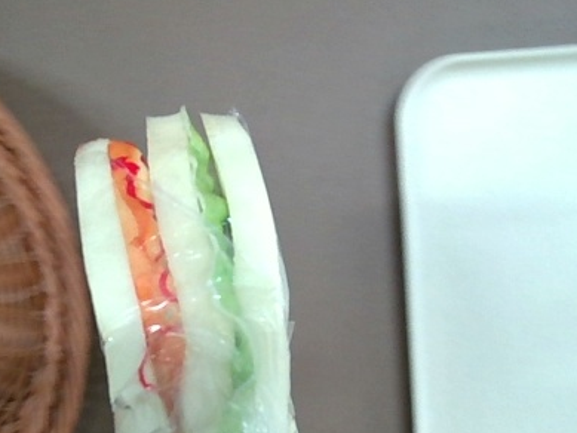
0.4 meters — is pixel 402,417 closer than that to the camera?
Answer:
yes
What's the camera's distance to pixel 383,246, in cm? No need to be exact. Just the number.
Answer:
32
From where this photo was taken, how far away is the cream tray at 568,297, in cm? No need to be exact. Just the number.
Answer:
31
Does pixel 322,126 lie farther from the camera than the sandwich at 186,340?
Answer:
yes
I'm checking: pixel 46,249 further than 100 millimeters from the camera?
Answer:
yes
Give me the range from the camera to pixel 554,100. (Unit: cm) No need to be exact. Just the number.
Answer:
32
